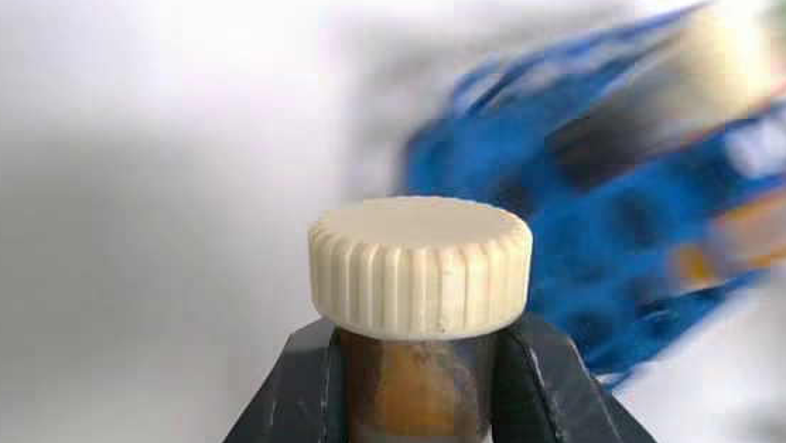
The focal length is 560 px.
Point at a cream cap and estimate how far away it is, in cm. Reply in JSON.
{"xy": [421, 263], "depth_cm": 7.0}
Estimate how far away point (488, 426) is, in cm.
8.6
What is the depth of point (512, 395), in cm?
7.7
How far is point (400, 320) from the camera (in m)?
0.072
